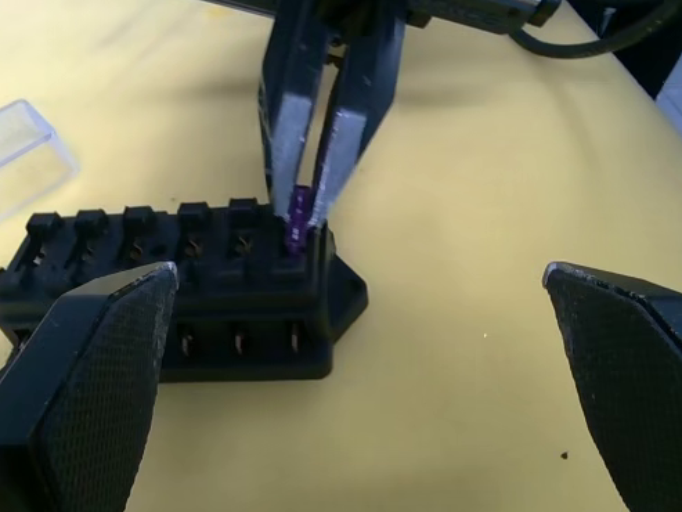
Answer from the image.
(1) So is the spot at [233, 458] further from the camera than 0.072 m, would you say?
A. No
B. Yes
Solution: B
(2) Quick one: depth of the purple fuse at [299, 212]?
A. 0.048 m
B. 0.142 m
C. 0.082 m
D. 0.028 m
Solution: B
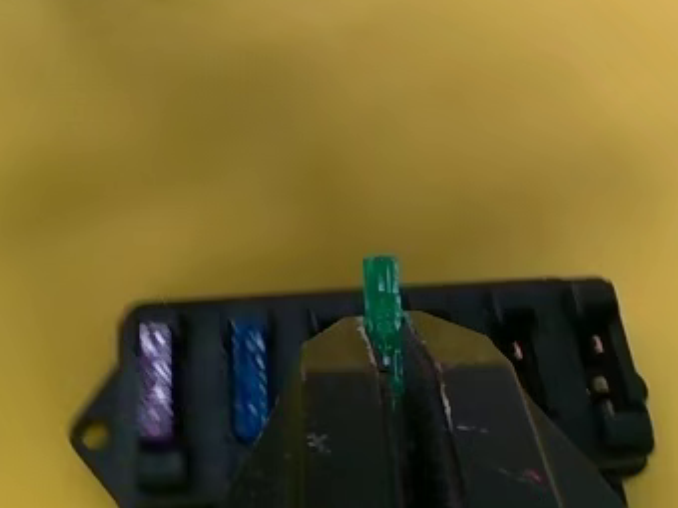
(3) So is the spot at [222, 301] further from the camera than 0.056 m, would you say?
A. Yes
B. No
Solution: A
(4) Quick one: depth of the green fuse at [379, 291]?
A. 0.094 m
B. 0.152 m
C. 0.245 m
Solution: A
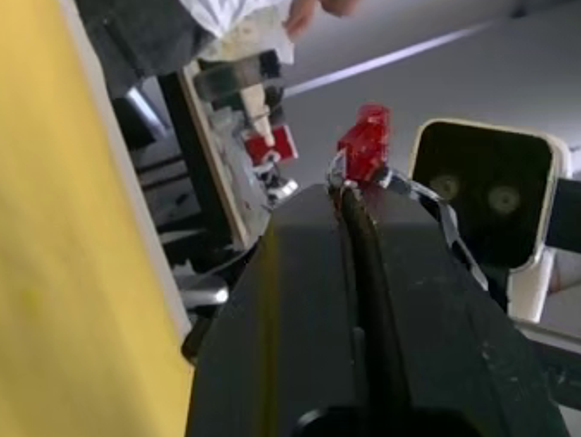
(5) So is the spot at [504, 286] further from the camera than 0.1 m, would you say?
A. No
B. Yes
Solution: B
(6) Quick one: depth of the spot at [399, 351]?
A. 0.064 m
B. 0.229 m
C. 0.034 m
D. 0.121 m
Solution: A
